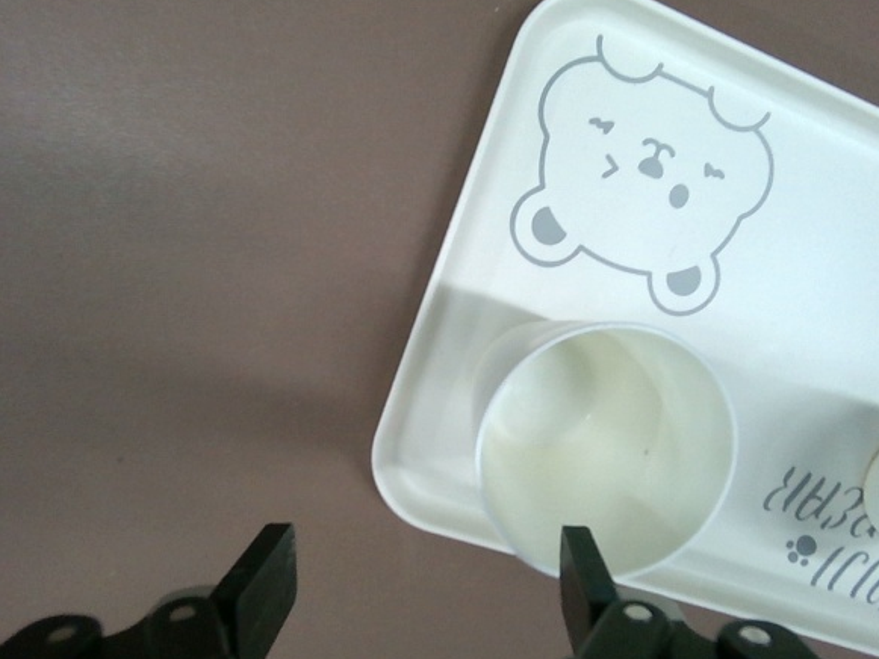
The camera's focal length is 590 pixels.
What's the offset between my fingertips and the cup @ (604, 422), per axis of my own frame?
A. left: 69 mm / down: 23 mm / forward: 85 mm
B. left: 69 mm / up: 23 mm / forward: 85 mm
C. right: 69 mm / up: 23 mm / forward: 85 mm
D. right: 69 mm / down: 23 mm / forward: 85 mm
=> C
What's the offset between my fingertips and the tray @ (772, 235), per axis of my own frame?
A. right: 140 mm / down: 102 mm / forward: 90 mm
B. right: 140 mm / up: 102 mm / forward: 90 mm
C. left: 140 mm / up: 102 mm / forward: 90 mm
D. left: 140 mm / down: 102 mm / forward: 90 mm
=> B
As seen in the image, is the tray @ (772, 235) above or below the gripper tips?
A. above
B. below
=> A
